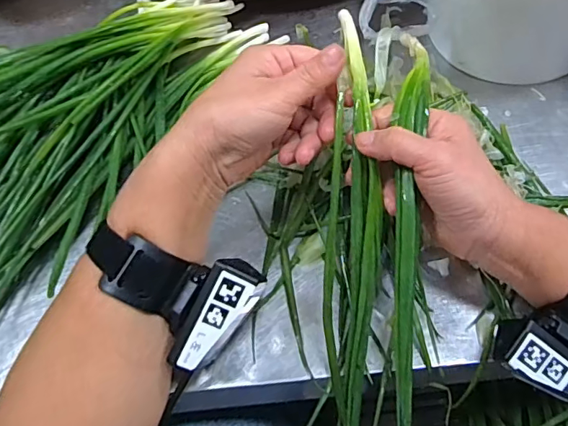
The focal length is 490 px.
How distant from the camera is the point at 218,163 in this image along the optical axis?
317mm

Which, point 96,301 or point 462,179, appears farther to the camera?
point 96,301

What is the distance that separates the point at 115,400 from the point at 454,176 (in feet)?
0.760

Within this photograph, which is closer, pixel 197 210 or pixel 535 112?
pixel 197 210

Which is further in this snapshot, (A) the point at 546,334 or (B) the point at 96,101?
(B) the point at 96,101

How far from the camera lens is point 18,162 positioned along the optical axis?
0.429m

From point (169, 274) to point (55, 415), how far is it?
0.090 meters

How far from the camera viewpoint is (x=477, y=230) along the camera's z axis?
0.292m

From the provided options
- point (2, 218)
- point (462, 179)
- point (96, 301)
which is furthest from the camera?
point (2, 218)

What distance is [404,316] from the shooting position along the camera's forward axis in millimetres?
306

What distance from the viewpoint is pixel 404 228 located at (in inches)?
11.95

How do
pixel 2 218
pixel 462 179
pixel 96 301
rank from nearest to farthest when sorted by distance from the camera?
pixel 462 179, pixel 96 301, pixel 2 218

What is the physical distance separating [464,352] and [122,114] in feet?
1.119

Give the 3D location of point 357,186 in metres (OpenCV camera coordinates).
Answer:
(0.050, -0.018, 0.319)

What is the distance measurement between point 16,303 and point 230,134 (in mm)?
222

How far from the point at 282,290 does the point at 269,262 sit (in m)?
0.026

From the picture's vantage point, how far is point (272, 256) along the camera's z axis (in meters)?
0.398

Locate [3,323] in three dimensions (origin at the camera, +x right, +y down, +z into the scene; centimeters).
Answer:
(-19.6, 7.6, 40.2)

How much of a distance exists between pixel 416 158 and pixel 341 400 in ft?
0.560

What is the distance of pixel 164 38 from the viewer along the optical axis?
18.16 inches

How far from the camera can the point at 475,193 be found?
28.2cm

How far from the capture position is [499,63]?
42.7 centimetres

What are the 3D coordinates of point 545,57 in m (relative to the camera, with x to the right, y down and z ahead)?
(0.249, -0.147, 0.424)
